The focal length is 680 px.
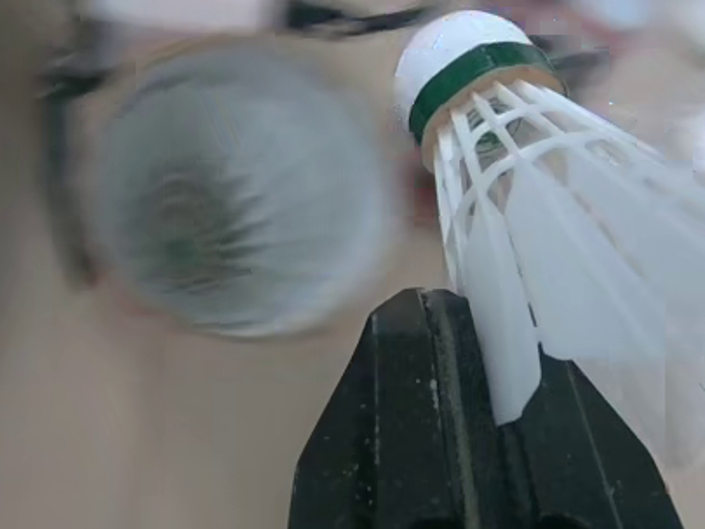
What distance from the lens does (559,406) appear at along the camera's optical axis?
0.209 ft

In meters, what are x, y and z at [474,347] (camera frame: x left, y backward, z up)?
(-0.013, -0.070, -0.009)

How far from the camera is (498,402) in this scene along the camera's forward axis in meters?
0.07

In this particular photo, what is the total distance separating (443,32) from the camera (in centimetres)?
11.2

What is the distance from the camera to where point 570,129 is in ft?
0.30

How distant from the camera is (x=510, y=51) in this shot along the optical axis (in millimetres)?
104

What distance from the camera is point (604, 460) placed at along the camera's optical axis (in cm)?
6.0

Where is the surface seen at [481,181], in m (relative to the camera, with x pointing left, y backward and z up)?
(-0.017, -0.088, 0.011)

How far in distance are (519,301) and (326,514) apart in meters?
0.03

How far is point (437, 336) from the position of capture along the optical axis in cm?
7.1

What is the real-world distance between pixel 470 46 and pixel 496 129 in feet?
0.07

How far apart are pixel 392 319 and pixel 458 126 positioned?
0.04 metres

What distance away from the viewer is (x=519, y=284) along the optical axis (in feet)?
0.25

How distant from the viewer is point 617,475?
59 millimetres

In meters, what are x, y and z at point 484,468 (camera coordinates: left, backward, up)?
(-0.012, -0.060, -0.018)
